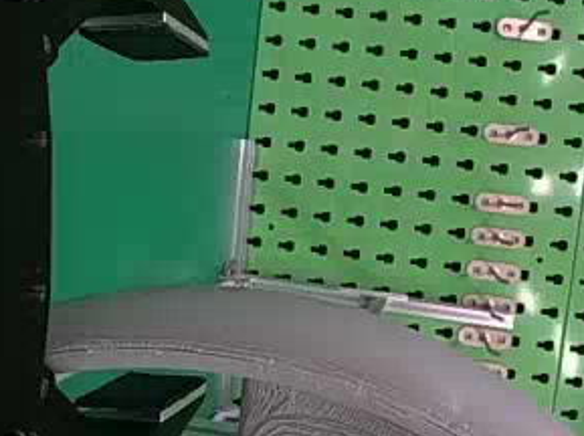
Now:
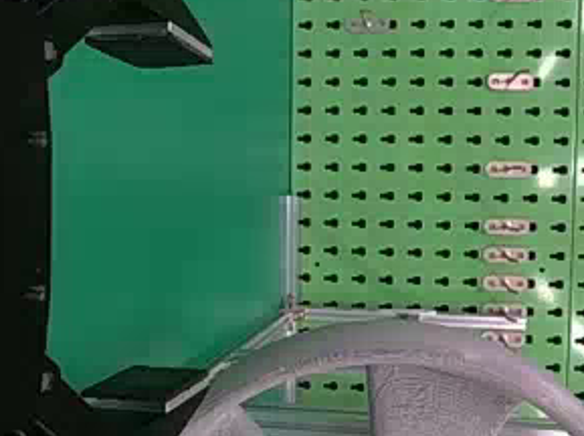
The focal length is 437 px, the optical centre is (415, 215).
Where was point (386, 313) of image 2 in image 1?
[349, 294]
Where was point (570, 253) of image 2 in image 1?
[575, 243]
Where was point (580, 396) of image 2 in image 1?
[569, 415]
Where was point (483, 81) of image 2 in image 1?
[492, 27]
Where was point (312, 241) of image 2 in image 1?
[267, 198]
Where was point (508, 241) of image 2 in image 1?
[502, 221]
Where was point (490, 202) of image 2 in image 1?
[485, 173]
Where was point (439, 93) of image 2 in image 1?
[438, 36]
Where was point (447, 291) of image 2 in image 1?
[424, 275]
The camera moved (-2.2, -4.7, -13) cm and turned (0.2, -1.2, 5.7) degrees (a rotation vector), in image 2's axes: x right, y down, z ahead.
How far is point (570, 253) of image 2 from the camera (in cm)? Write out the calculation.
Same point in image 1: (575, 243)
Lens distortion: small
With the camera's turn undone = (575, 243) rotated by (-0.2, 1.2, -5.7) degrees = (588, 228)
Shift in y = 228 − 253 = -25 px
Pixels from centre = 228 − 215 = 13 px
Depth = (focal length × move down − pixels from centre × move ahead) ÷ shift = (437 × (-4.7) − 13 × (-13)) ÷ (-25) = (-2053.9 − (-169)) ÷ (-25) = -1884.9 ÷ (-25) = 75.4 cm
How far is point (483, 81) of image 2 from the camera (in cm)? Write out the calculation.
Same point in image 1: (492, 27)
Lens distortion: small
With the camera's turn undone = (492, 27) rotated by (-0.2, 1.2, -5.7) degrees = (482, 21)
Shift in y = 21 − 81 = -60 px
Pixels from centre = 21 − 215 = -194 px
Depth = (focal length × move down − pixels from centre × move ahead) ÷ shift = (437 × (-4.7) − (-194) × (-13)) ÷ (-60) = (-2053.9 − 2522) ÷ (-60) = -4575.9 ÷ (-60) = 76.3 cm
